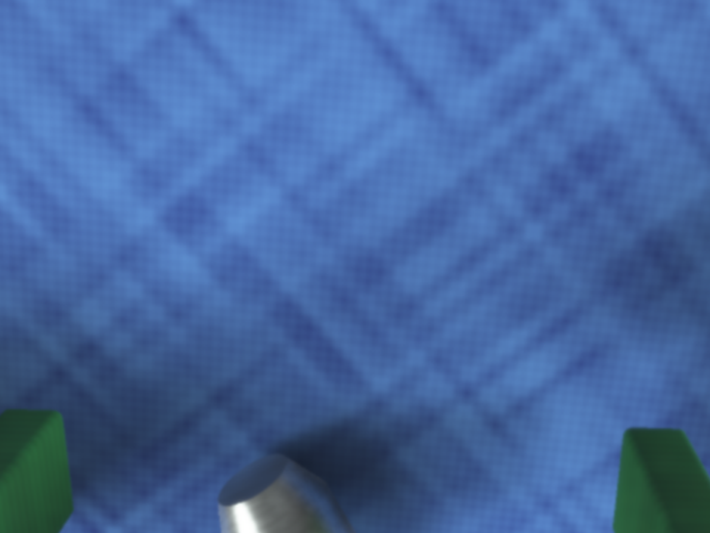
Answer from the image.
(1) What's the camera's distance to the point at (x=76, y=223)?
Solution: 12.4 cm
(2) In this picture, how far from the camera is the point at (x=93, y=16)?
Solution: 11.5 cm
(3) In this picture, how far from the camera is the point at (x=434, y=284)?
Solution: 12.3 cm
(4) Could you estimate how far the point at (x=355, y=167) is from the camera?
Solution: 11.8 cm
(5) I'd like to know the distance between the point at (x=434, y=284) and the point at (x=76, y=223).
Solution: 5.2 cm
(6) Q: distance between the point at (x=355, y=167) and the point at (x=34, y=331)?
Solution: 5.4 cm
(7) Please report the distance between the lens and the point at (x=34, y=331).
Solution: 13.0 cm
